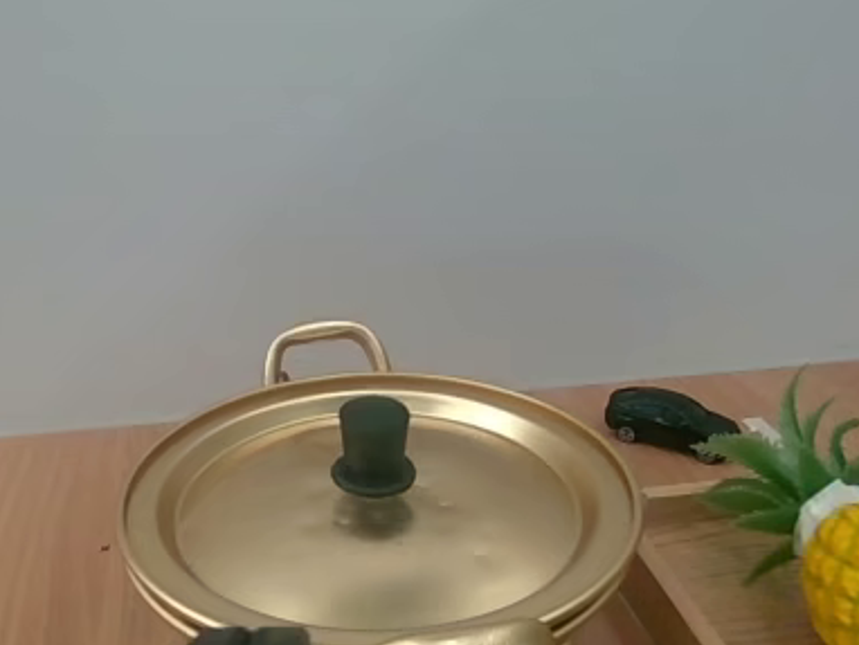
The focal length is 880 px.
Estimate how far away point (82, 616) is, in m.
0.352
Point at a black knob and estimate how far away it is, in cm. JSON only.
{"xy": [372, 468], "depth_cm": 28.2}
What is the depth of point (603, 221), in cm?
47.7
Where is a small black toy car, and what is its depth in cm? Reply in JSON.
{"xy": [642, 414], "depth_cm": 45.2}
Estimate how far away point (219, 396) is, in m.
0.497
